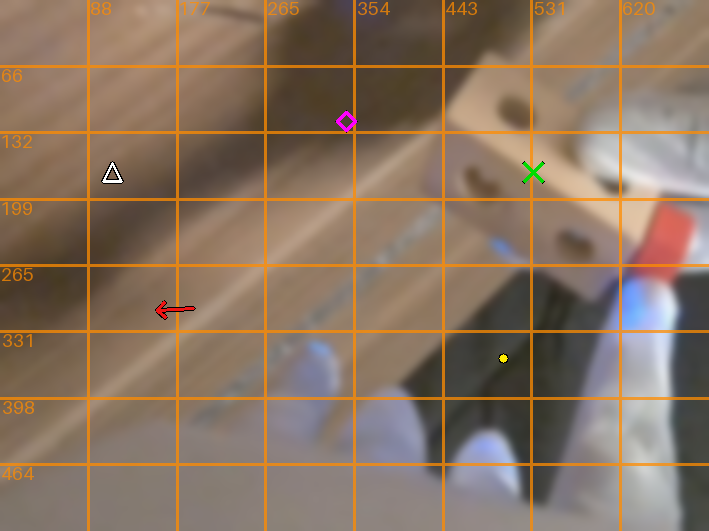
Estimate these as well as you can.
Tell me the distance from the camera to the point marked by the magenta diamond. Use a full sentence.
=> In this image, the depth of the point marked by the magenta diamond is roughly 10.3 in.
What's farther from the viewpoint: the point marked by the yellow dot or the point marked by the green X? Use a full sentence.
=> When the point marked by the yellow dot and the point marked by the green X are compared by camera distance, the farther is the point marked by the yellow dot.
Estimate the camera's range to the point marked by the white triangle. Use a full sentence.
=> Relative to the camera, the point marked by the white triangle sits at a depth of 8.1 in.
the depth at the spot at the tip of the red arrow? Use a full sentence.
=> The picture puts the spot at the tip of the red arrow at a depth of 10.4 in.
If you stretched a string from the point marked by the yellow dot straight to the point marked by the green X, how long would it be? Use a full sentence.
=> The straight-line distance between the point marked by the yellow dot and the point marked by the green X is 18.3 in.
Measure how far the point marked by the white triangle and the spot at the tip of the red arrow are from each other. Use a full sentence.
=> The real-world distance between the point marked by the white triangle and the spot at the tip of the red arrow is approximately 2.8 in.
